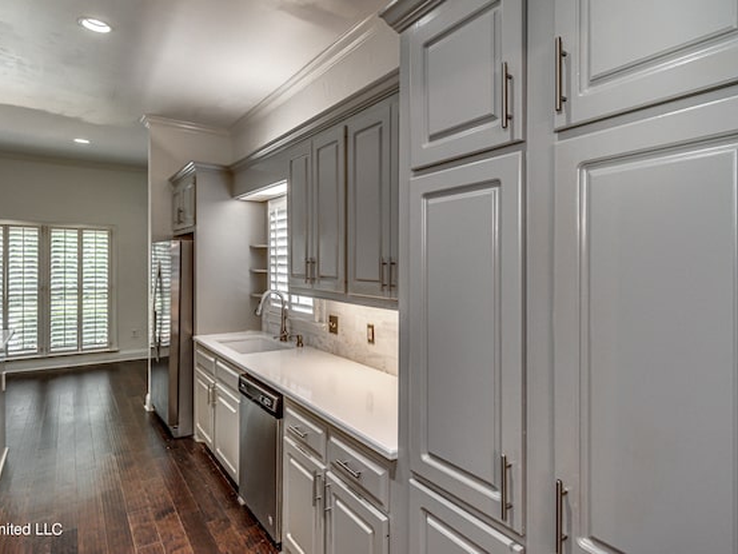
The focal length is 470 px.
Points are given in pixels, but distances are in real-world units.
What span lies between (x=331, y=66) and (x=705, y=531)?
10.3ft

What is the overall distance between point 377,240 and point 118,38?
2.20 metres

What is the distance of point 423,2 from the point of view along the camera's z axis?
4.70 feet

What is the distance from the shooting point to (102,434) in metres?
4.21

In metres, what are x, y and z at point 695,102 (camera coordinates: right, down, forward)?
(0.59, -0.32, 0.83)

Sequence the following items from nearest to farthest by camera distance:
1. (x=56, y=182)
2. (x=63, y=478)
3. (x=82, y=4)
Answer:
(x=82, y=4) → (x=63, y=478) → (x=56, y=182)

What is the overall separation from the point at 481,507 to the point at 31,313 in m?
7.43

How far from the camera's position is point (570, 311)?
104cm

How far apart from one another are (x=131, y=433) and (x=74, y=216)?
13.5ft

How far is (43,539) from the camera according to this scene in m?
2.61

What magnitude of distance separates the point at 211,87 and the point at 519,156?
328cm

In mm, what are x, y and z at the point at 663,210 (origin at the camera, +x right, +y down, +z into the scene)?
(563, -127, 880)

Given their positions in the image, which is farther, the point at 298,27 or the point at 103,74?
the point at 103,74

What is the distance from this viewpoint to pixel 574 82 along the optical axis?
102 cm

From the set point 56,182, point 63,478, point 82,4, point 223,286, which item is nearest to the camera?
point 82,4

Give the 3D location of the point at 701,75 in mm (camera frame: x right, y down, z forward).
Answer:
(592, -359, 819)

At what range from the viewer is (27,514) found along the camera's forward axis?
2.87 meters

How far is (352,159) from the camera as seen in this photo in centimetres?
241

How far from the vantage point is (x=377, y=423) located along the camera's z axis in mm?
1859

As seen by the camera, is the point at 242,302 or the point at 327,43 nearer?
the point at 327,43

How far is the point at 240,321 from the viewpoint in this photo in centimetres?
429

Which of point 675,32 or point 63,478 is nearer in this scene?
point 675,32

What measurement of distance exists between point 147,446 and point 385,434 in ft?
9.95
